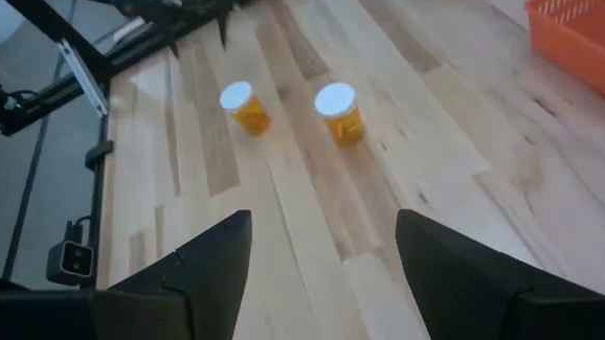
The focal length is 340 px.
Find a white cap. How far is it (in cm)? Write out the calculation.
Location: (336, 97)
Edges: (315, 100), (355, 100)
Size in pixels = 355 - 315 = 40 px
Actual size: about 4.4 cm
Distance = focal length * actual size / size in pixels = 340 * 4.4 / 40 = 37.4 cm
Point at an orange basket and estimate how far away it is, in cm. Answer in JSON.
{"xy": [578, 9], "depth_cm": 36.8}
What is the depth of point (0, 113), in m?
0.713
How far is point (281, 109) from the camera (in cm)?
48.4
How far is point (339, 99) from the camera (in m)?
0.365
